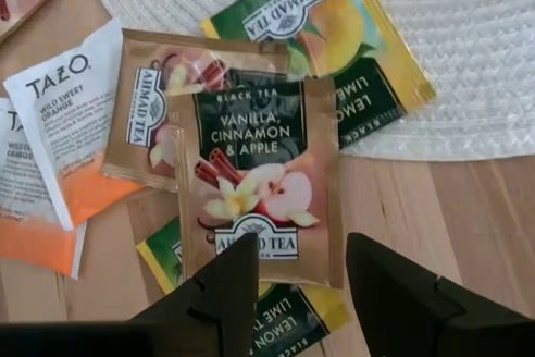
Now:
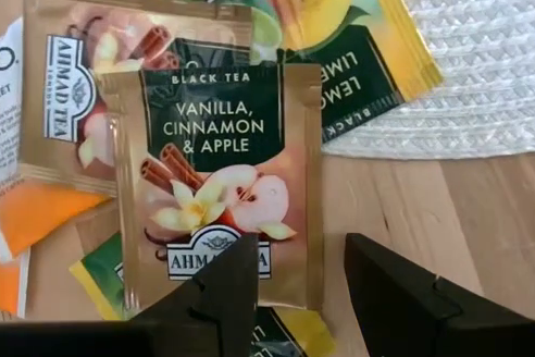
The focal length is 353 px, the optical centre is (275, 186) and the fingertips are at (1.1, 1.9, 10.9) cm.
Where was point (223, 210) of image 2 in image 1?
[258, 201]
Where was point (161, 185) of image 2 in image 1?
[210, 182]
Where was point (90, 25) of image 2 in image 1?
[168, 60]
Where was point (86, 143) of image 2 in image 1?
[156, 148]
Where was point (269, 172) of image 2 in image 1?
[294, 169]
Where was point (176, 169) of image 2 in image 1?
[221, 168]
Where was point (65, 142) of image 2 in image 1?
[141, 146]
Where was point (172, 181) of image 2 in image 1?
[218, 178]
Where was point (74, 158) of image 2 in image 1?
[146, 159]
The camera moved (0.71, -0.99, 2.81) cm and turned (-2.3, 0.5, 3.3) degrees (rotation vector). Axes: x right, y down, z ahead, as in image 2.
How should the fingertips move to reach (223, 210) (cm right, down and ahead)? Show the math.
Match in image 1: (258, 201)
Lens distortion: small
Corrected for the turn = (258, 201) rotated by (2.3, -0.5, -3.3) degrees = (255, 188)
Parallax in x = 255 − 223 = 32 px
Pixels from centre = 255 − 275 = -20 px
Depth = (focal length × move right − pixels from centre × move ahead) / parallax = (353 × 0.71 − (-20) × 2.81) / 32 = (250.63 − (-56.2)) / 32 = 306.83 / 32 = 9.6 cm
Right of the camera = (x − centre x) × depth / focal length = (223 − 275) × 9.6 / 353 = -1.4 cm
Down from the camera = (y − centre y) × depth / focal length = (210 − 186) × 9.6 / 353 = 0.7 cm
From the fingertips = (right, down, depth) − fingertips = (-1.4, 0.7, 9.6) − (1.1, 1.9, 10.9) = (-2.5, -1.2, -1.3) cm
Would the fingertips close on that exact spot? maybe
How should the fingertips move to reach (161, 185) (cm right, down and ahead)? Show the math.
Match in image 1: (210, 182)
Lens distortion: small
Corrected for the turn = (210, 182) rotated by (2.3, -0.5, -3.3) degrees = (206, 172)
Parallax in x = 206 − 161 = 45 px
Pixels from centre = 206 − 275 = -69 px
Depth = (focal length × move right − pixels from centre × move ahead) / parallax = (353 × 0.71 − (-69) × 2.81) / 45 = (250.63 − (-193.89)) / 45 = 444.52 / 45 = 9.9 cm
Right of the camera = (x − centre x) × depth / focal length = (161 − 275) × 9.9 / 353 = -3.2 cm
Down from the camera = (y − centre y) × depth / focal length = (185 − 186) × 9.9 / 353 = 0.0 cm
From the fingertips = (right, down, depth) − fingertips = (-3.2, 0.0, 9.9) − (1.1, 1.9, 10.9) = (-4.3, -1.9, -1.0) cm
Would the fingertips close on that exact spot? no
